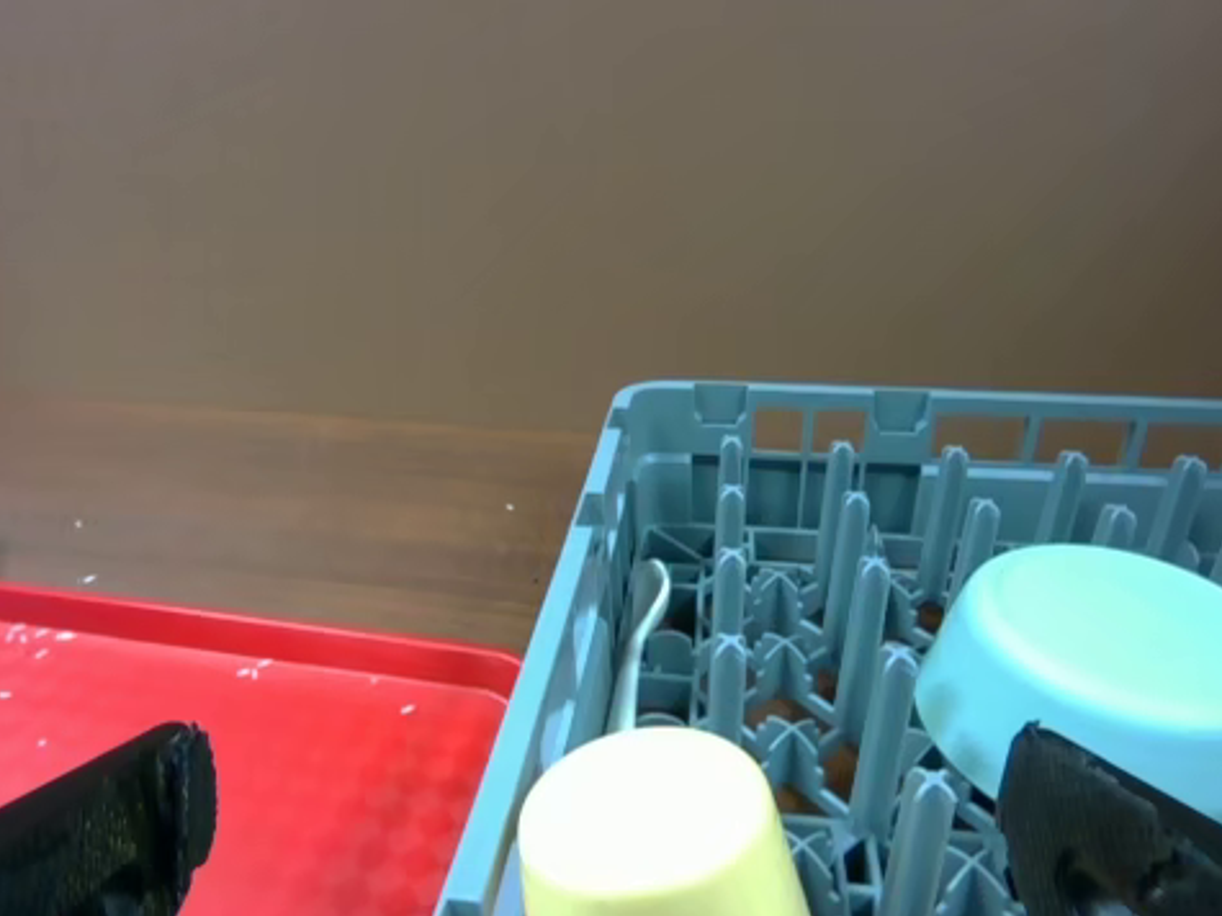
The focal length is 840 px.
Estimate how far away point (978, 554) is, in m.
0.354
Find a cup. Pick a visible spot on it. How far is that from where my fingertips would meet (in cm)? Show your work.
Where the fingertips would meet: at (602, 766), depth ≈ 9.5 cm
Cup: at (649, 832), depth ≈ 17.1 cm
Forward = object depth - fingertip depth = 17.1 - 9.5 = 7.6 cm
Right of the fingertips ≈ 1.0 cm
Down from the fingertips ≈ 4.2 cm
Distance = sqrt(forward^2 + right^2 + down^2) = sqrt(7.6^2 + 1.0^2 + 4.2^2) = 8.7 cm
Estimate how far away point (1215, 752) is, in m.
0.232
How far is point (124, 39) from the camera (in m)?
0.597
